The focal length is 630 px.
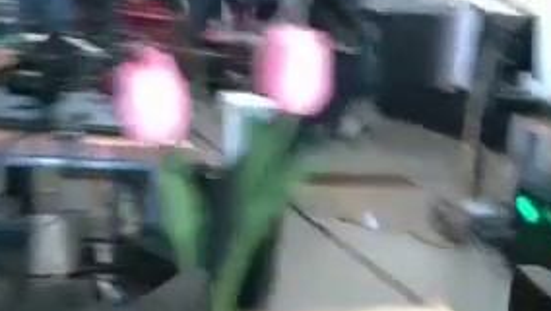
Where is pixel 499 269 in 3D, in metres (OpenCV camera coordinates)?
(1.288, 0.652, 3.534)

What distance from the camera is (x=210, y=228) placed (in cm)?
43.8

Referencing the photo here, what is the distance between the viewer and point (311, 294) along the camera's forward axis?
2879 millimetres

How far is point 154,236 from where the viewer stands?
1.738ft

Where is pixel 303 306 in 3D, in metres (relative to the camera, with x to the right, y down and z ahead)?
(0.126, 0.665, 2.746)

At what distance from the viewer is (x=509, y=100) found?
3.96 meters

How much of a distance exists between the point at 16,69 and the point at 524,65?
3110 millimetres

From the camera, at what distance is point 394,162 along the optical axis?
5262 millimetres

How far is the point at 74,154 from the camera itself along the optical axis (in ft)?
5.75

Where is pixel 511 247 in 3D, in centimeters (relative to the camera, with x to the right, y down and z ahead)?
(140.6, 54.9, 366.9)

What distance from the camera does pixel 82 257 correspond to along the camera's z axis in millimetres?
2631

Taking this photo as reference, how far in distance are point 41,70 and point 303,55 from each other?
5.709ft

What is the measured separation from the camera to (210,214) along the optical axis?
0.43 m

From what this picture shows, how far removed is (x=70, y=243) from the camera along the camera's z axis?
2820 millimetres
